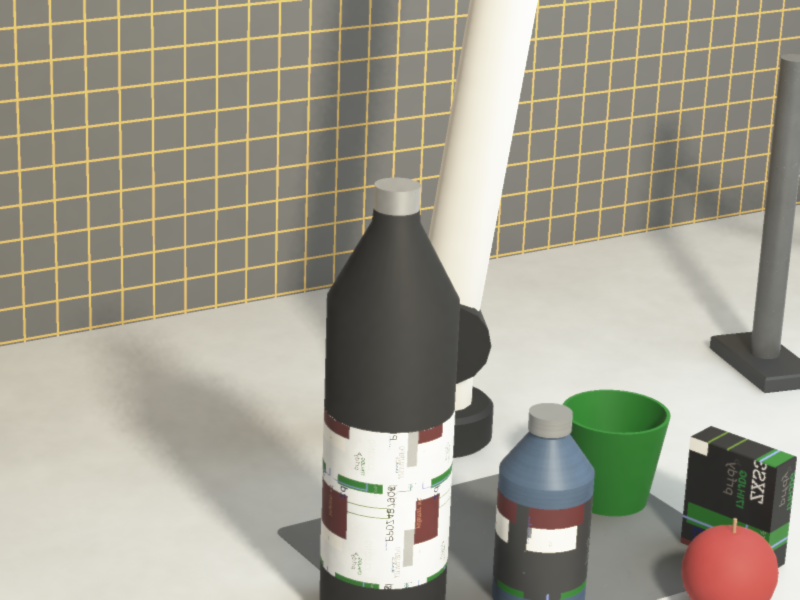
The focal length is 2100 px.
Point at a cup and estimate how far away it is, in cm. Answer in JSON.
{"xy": [619, 452], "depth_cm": 158.2}
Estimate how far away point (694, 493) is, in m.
1.554
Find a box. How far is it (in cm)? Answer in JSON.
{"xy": [738, 488], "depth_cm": 152.5}
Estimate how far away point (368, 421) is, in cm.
137.0
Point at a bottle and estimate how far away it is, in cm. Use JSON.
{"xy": [543, 512], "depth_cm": 143.1}
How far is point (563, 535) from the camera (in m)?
1.439
